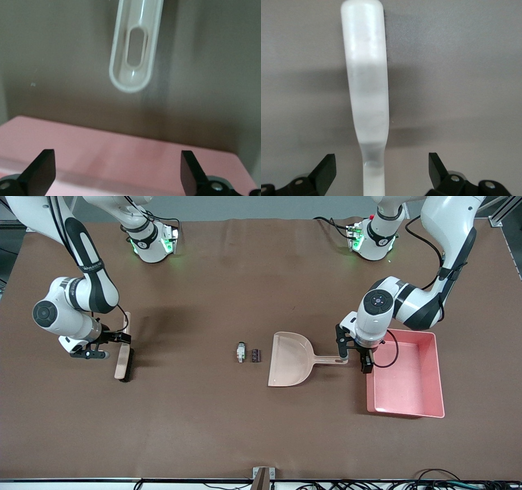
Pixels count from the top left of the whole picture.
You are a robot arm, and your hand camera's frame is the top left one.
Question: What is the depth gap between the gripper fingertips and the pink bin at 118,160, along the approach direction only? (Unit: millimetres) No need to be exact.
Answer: 60 millimetres.

